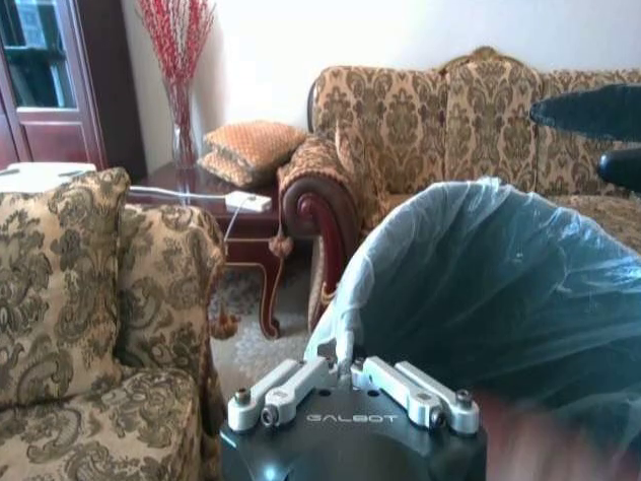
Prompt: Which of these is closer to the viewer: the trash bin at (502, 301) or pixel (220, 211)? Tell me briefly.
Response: The trash bin at (502, 301), it seems.

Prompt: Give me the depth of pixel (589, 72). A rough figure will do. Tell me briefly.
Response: 1.8 m, roughly.

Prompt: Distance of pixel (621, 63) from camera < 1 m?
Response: No.

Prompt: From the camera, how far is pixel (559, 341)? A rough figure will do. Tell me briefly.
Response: 0.2 m from the camera.

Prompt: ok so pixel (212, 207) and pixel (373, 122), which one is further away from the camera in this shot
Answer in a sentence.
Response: Pixel (373, 122) is the more distant one.

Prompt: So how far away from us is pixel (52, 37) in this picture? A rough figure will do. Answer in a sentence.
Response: I'd say 1.7 m.

